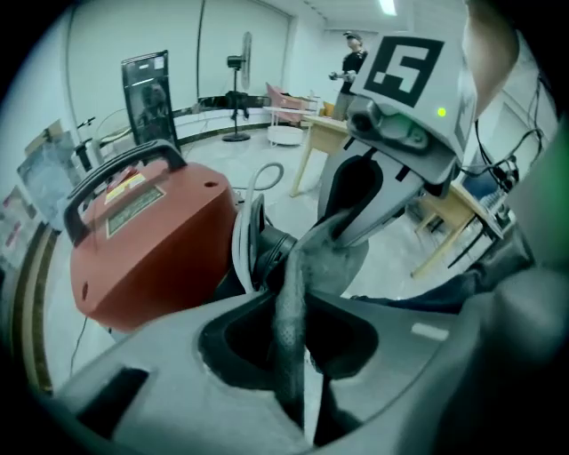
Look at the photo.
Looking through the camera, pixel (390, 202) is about 82 mm away.
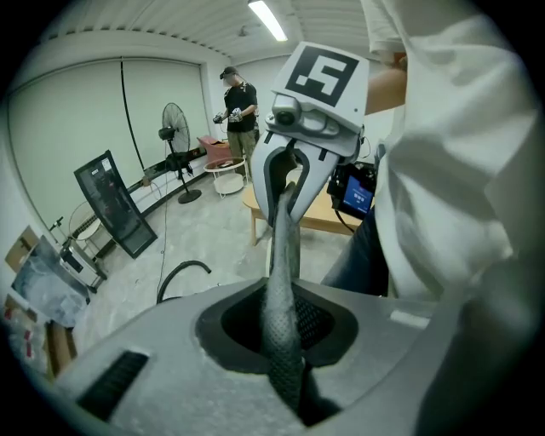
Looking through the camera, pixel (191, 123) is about 2226 mm away.
